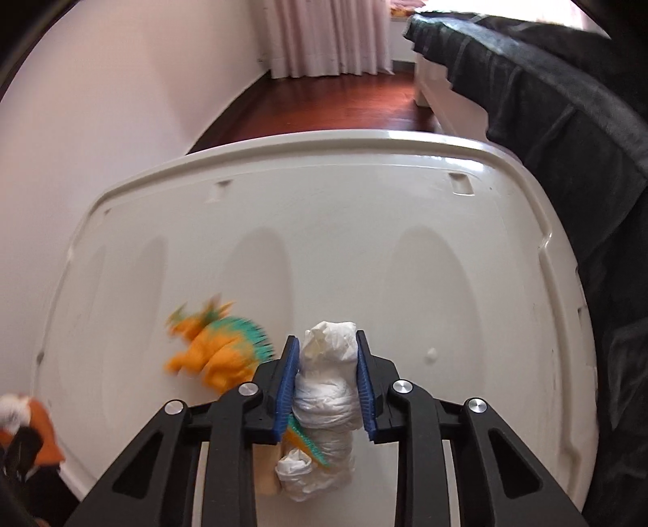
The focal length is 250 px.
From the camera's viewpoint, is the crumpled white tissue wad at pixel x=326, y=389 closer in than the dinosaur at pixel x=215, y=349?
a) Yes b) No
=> a) Yes
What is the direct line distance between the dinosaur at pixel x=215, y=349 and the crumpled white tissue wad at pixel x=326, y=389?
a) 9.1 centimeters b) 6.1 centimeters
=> b) 6.1 centimeters
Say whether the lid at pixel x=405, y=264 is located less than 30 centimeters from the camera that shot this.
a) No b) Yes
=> b) Yes
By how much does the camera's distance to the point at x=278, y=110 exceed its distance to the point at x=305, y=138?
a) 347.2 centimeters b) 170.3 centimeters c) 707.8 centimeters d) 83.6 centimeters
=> d) 83.6 centimeters
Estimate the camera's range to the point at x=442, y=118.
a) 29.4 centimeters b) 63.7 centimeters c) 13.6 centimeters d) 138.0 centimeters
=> b) 63.7 centimeters
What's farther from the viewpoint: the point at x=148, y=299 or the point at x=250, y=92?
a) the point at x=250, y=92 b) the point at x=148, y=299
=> a) the point at x=250, y=92
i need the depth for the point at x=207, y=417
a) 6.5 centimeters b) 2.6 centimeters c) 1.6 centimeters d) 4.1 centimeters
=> a) 6.5 centimeters
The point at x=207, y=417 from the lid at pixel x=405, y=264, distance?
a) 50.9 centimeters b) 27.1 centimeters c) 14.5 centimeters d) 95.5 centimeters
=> c) 14.5 centimeters
